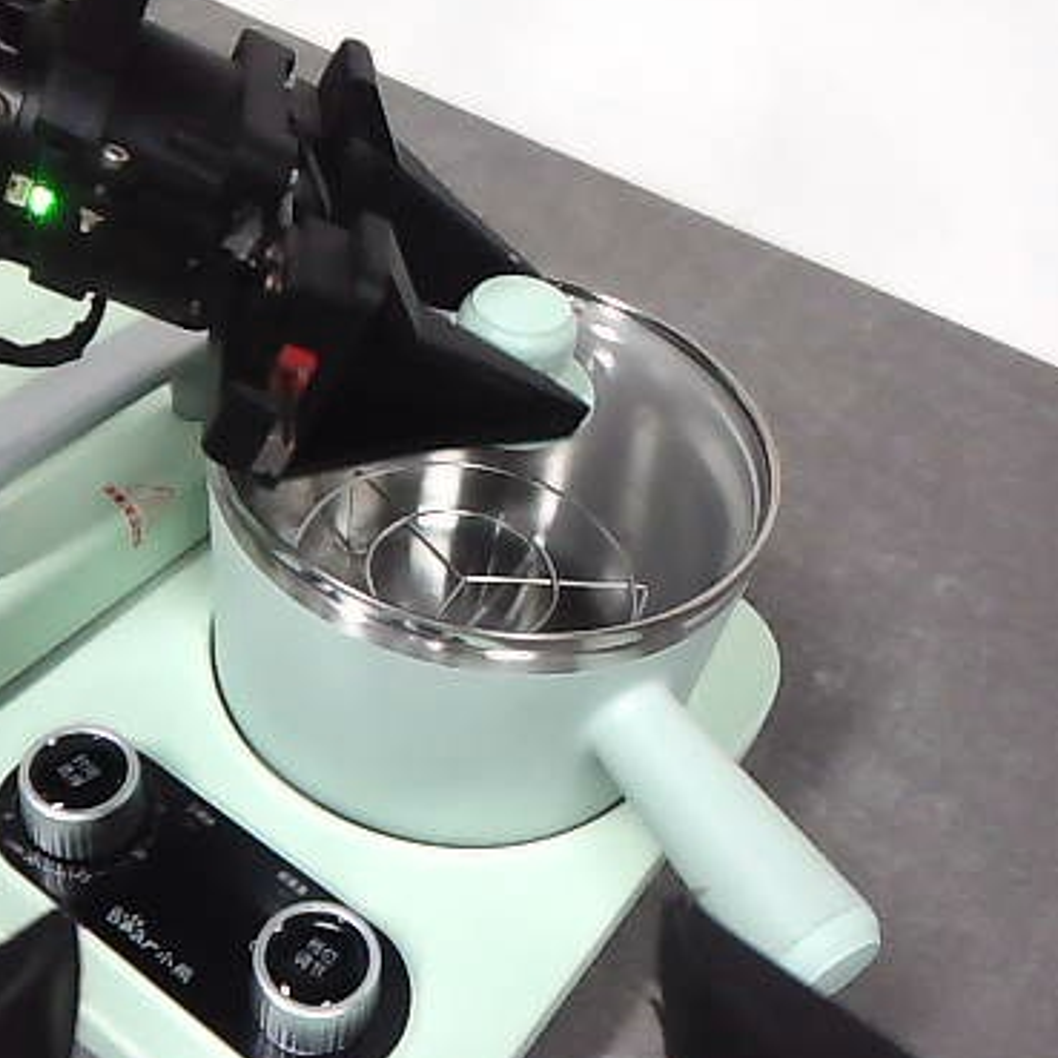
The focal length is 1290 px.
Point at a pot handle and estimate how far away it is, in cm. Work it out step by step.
Location: (749, 864)
Opposite edges: (602, 710), (854, 977)
Size in pixels = sqrt((854 - 602)^2 + (977 - 710)^2) = 367 px
Physical size ≈ 8.6 cm
Depth = focal length * physical size / size in pixels = 1290 * 8.6 / 367 = 30.2 cm
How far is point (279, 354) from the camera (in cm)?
29.2
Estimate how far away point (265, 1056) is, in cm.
32.8
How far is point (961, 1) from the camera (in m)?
0.606
